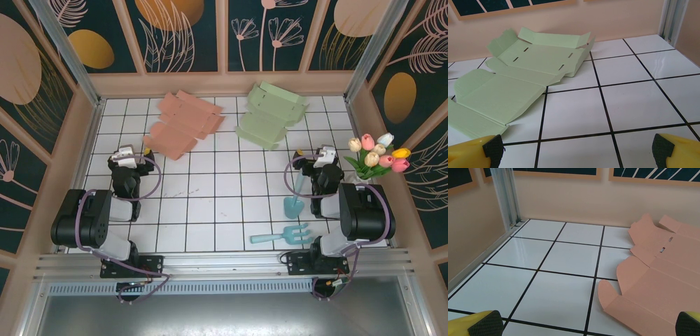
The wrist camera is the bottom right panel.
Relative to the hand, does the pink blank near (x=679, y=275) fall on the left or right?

right

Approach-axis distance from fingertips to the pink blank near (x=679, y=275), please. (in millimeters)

187mm

